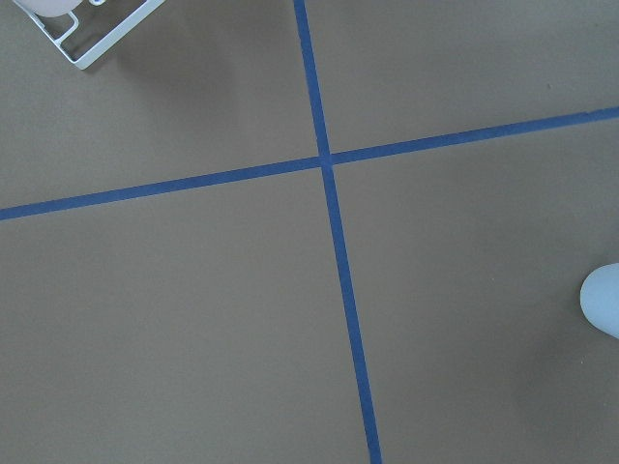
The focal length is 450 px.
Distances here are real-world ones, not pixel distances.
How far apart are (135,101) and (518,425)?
440mm

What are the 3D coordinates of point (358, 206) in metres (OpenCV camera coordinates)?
(0.042, -0.025, 0.396)

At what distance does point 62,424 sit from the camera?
39.2 cm

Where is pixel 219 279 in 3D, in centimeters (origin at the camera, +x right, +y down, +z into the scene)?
(-8.0, 4.0, 39.5)

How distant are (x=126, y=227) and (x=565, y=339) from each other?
1.295 feet

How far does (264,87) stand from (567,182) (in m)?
0.279

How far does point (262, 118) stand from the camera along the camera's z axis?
40.2 centimetres

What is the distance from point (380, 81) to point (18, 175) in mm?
336

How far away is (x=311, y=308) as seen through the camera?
0.392m

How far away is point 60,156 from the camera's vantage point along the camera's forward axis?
0.405 m

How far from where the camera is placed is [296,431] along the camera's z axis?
0.387m

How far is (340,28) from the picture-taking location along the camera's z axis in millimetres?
404

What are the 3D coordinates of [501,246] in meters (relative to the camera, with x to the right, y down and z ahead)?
(0.166, 0.010, 0.390)

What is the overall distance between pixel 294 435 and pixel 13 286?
0.925ft

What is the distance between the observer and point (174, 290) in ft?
1.298

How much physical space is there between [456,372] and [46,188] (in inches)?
15.62

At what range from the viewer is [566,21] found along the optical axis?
39.9cm

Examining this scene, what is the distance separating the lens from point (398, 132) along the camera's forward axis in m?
0.398

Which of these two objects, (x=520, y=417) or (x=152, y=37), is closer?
(x=520, y=417)
